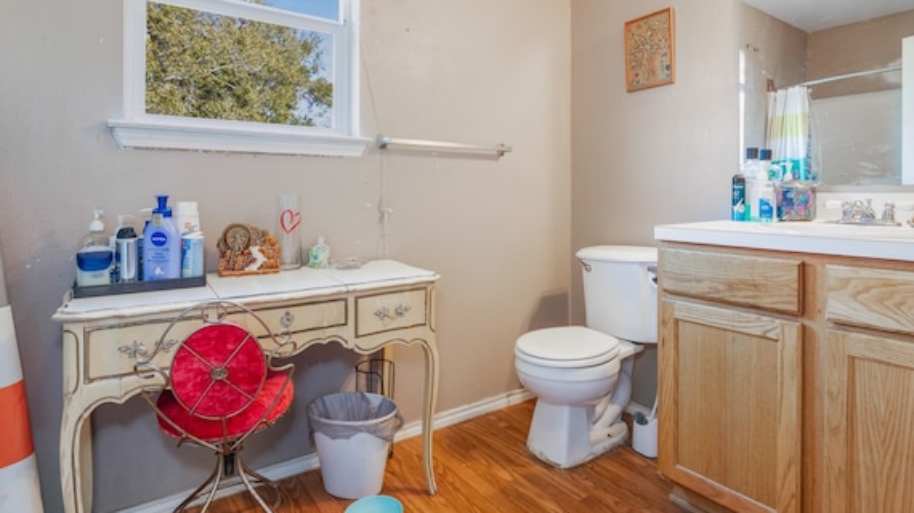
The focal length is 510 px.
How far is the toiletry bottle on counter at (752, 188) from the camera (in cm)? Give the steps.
Endpoints: (752, 147), (755, 220)
True size: about 27.5 cm
Size in pixels = sqrt((755 - 752)^2 + (220 - 147)^2) = 73 px
Distance = focal length * true size / size in pixels = 510 * 27.5 / 73 = 192.1 cm
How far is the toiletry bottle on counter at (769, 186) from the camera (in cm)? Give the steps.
Endpoints: (768, 148), (767, 222)
True size: about 27.3 cm
Size in pixels = sqrt((768 - 767)^2 + (222 - 148)^2) = 74 px
Distance = focal length * true size / size in pixels = 510 * 27.3 / 74 = 188.1 cm
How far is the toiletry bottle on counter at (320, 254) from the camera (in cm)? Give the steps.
Endpoints: (319, 236), (319, 268)
True size: about 11.5 cm
Size in pixels = 268 - 236 = 32 px
Distance = focal length * true size / size in pixels = 510 * 11.5 / 32 = 183.3 cm
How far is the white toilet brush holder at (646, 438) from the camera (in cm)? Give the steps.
Endpoints: (644, 413), (644, 457)
True size: about 17.8 cm
Size in pixels = 457 - 413 = 44 px
Distance = focal length * true size / size in pixels = 510 * 17.8 / 44 = 206.3 cm
